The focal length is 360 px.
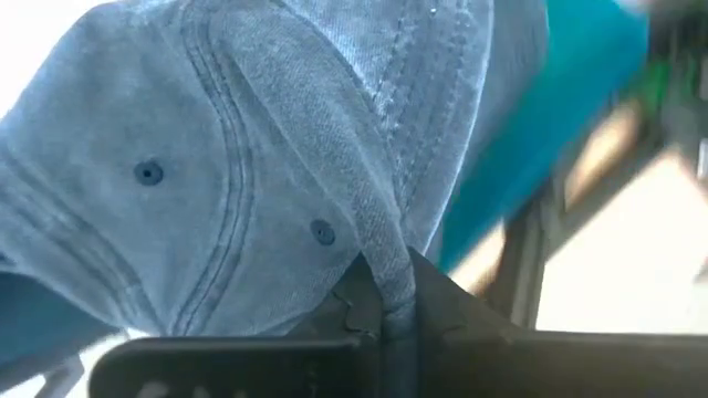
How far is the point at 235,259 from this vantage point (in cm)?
10.9

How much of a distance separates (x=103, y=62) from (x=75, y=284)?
0.07m

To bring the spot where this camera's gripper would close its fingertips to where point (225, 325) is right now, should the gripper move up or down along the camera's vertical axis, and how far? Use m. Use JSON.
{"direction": "down", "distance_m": 0.021}

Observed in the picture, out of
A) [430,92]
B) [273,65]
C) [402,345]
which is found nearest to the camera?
[402,345]

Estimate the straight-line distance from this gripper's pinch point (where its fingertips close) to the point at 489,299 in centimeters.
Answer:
13.9

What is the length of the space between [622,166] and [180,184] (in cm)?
29.8

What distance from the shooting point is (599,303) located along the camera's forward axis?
0.31 metres

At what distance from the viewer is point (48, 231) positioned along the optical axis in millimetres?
109

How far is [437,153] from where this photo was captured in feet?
0.41

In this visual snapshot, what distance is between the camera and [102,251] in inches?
4.49

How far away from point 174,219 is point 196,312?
0.03 meters

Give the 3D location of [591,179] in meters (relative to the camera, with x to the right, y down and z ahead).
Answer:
(0.176, -0.016, 0.260)

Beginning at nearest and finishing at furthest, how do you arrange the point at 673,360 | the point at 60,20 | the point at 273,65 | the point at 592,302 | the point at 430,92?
1. the point at 673,360
2. the point at 273,65
3. the point at 430,92
4. the point at 60,20
5. the point at 592,302

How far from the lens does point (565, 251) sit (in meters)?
0.27

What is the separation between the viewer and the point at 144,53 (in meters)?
0.10

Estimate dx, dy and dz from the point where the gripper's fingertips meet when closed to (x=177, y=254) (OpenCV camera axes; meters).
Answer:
(-0.065, -0.002, 0.004)

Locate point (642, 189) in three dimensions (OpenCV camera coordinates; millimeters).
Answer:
(224, -9, 273)

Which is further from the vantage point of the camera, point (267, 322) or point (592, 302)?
point (592, 302)

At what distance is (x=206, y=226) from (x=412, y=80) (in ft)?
0.27

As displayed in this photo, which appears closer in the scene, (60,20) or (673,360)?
(673,360)

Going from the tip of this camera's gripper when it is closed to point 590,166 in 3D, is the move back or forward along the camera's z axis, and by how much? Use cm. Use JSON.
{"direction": "forward", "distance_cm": 14.7}

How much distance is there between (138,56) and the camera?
3.96 inches

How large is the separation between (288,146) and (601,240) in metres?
0.29

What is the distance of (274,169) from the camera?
102 mm

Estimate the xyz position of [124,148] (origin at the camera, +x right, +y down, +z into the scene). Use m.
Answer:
(-0.069, -0.016, 0.108)

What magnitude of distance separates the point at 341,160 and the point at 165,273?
0.07 metres

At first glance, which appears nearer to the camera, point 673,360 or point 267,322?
point 673,360
